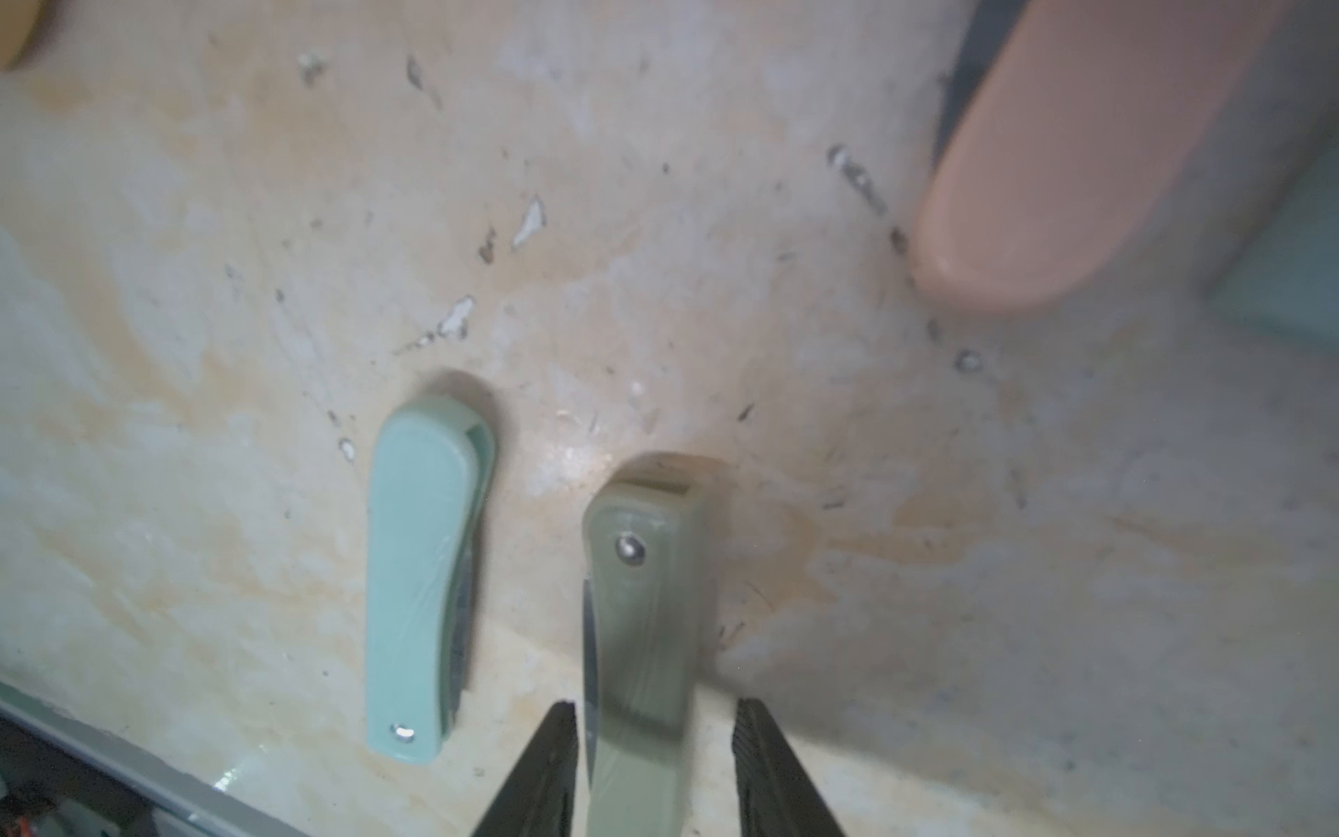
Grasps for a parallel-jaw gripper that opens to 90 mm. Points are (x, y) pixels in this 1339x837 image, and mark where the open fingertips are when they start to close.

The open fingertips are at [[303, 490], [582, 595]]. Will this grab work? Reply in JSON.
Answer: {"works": true}

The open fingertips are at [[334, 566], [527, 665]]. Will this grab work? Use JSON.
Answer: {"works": true}

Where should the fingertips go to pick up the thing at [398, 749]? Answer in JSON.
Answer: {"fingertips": [[321, 551], [545, 662]]}

